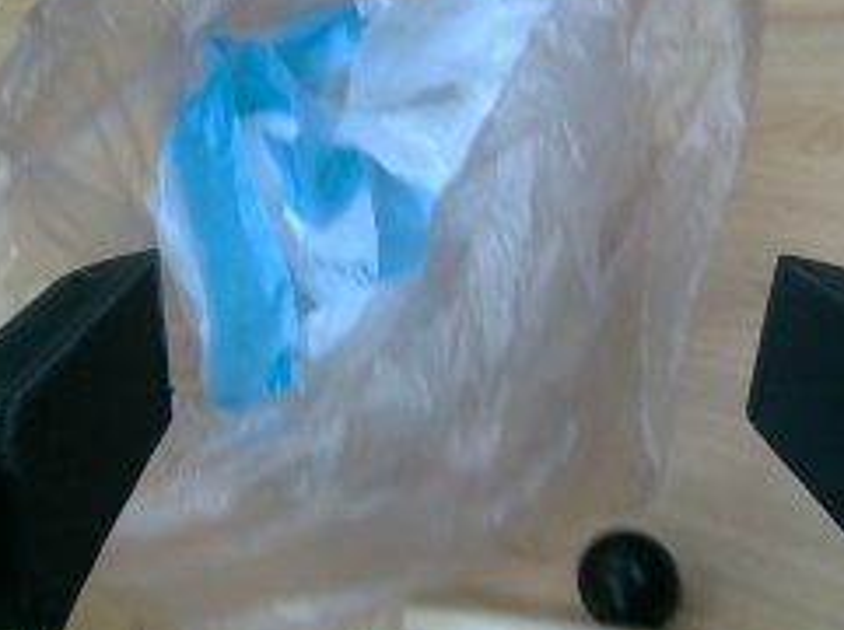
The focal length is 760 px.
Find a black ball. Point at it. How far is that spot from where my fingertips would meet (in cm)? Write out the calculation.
Where the fingertips would meet: pixel (443, 320), depth: about 11.2 cm
Black ball: pixel (628, 572), depth: about 18.2 cm
Forward = object depth - fingertip depth = 18.2 - 11.2 = 7.0 cm
Right of the fingertips: about 5.0 cm
Down from the fingertips: about 6.6 cm
Distance = sqrt(forward^2 + right^2 + down^2) = sqrt(7.0^2 + 5.0^2 + 6.6^2) = 10.8 cm
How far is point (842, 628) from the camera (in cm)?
17.7
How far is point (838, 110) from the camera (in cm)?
24.4
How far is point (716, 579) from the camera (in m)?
0.19
